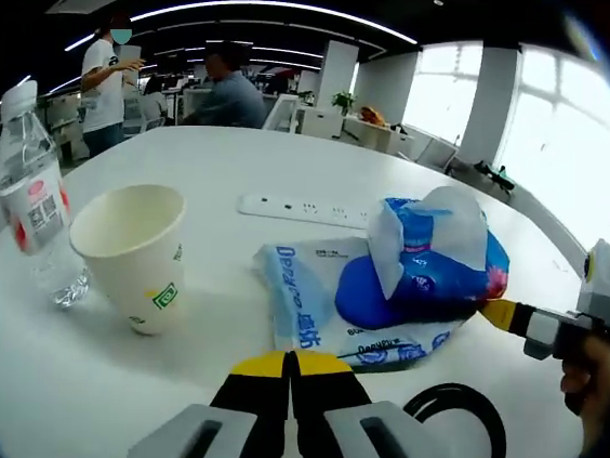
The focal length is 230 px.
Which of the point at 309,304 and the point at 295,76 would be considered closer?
the point at 309,304

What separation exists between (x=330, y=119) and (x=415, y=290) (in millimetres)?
2936

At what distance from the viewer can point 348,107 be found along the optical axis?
275.8 cm

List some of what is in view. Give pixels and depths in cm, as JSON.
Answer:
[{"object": "paper cup", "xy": [132, 252], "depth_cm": 7.6}, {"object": "blue tissue pack", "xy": [429, 267], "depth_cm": 15.5}]

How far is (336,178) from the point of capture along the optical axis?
1.458 feet

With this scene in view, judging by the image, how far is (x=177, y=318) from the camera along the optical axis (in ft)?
0.428

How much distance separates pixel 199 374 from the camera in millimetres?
108

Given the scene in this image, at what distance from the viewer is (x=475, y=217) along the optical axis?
0.513 ft

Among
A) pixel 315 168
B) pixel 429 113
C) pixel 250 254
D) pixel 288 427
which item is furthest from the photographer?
pixel 429 113

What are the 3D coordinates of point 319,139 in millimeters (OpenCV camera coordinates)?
(55, -329, 793)

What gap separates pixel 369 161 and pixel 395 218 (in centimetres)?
52.6

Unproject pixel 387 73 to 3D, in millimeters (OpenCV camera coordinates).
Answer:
(1879, -3533, 4044)

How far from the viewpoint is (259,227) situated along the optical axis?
24.9 cm

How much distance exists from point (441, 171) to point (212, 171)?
2.457 meters

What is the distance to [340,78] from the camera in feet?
15.157

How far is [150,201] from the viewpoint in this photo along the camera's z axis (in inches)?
4.70

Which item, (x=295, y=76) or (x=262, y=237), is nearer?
(x=262, y=237)

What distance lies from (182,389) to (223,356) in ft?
0.118
